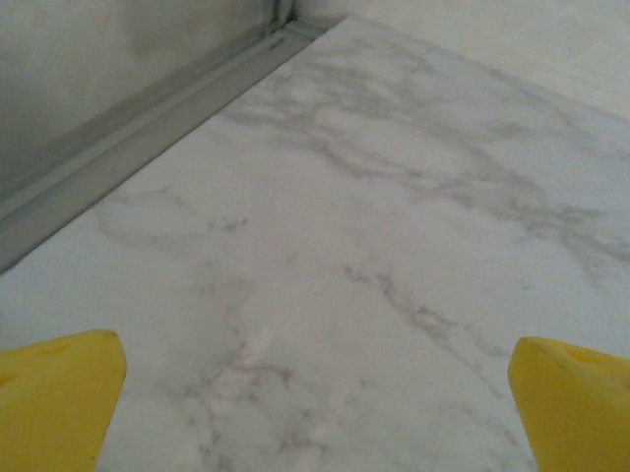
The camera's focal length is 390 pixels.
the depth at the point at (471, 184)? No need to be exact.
It's roughly 28 cm from the lens.
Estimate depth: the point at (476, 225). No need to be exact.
I'd estimate 26 cm.
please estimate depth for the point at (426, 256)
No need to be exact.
23 cm.
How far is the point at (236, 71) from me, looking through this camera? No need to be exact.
Approximately 35 cm.
